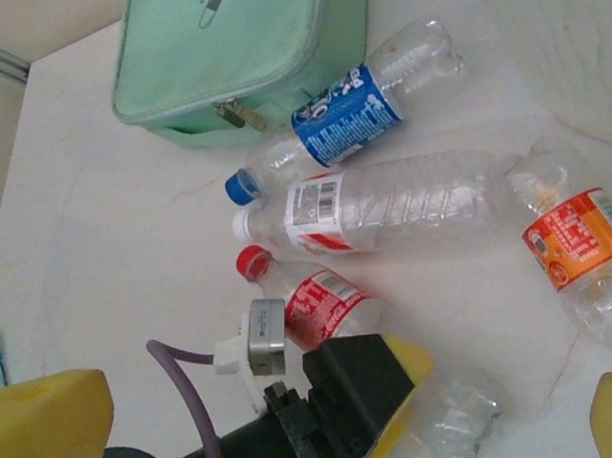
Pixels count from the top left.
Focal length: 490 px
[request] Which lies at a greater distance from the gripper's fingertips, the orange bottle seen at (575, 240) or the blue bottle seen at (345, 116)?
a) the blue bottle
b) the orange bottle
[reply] a)
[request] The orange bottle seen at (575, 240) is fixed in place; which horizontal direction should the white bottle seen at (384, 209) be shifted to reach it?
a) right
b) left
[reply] a)
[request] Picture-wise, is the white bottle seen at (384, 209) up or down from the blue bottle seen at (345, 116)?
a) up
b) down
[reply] b)
